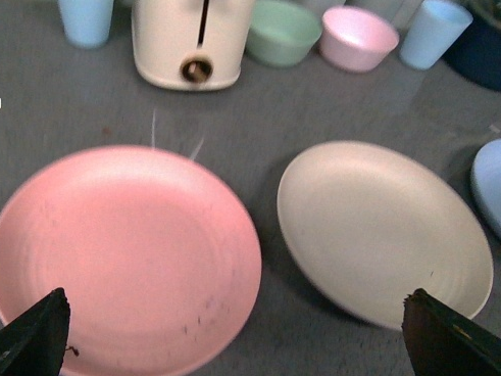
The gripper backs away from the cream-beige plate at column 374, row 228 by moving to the left.
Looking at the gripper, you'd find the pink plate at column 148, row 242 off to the left in this shot.
